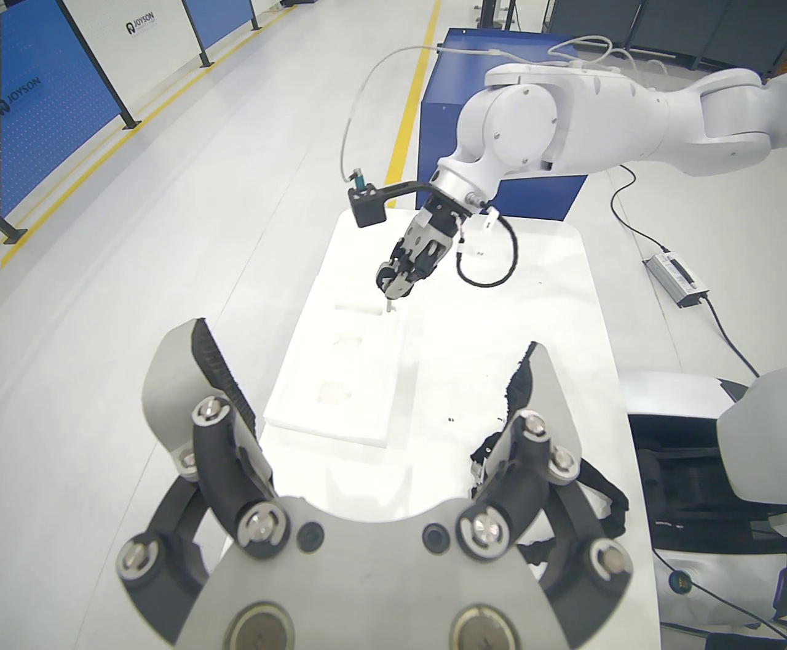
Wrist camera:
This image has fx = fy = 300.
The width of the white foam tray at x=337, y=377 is 20.0 cm.
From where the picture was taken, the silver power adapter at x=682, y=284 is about 123.2 cm away.
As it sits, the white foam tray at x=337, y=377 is 3.8 cm tall.
